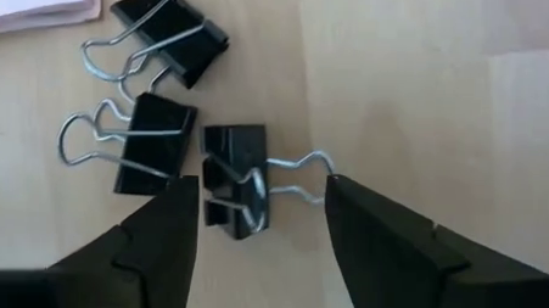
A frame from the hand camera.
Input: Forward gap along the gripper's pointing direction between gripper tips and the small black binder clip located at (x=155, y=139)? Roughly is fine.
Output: 2 cm
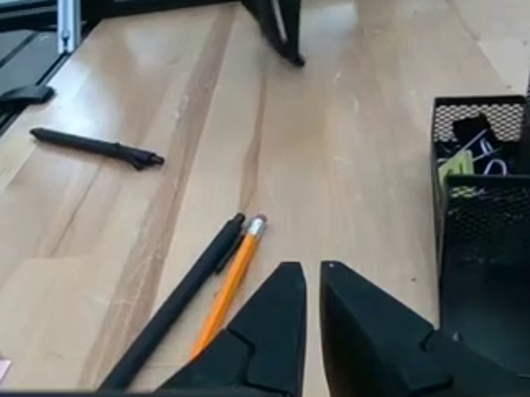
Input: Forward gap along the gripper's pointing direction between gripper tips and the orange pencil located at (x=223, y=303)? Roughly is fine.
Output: 13 cm
